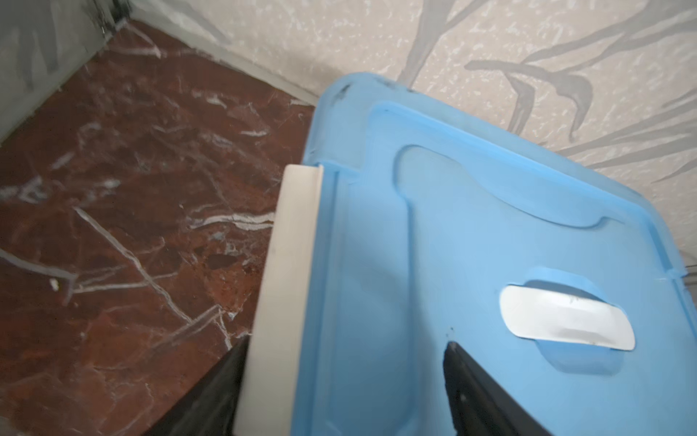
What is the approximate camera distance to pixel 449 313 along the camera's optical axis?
12.5 cm

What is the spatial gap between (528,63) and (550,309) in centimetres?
29.1

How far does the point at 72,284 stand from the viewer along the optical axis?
0.203 metres

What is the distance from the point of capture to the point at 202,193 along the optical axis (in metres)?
0.264

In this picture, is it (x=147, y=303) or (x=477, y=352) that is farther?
(x=147, y=303)

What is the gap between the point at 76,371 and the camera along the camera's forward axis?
0.188 metres

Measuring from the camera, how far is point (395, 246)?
0.418 ft

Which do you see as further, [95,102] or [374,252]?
[95,102]

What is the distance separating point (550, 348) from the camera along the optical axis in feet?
0.461

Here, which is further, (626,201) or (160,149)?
(160,149)

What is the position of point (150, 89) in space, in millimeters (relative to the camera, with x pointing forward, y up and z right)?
(282, 138, -227)

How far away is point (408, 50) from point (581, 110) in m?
0.251

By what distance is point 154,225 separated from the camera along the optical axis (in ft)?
0.782

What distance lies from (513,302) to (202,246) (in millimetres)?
265

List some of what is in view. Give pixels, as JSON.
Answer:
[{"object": "white latch", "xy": [284, 287]}]

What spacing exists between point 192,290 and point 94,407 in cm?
9.5

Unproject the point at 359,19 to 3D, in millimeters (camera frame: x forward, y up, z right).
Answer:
(295, 223, 15)

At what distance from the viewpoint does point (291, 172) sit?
10.5cm
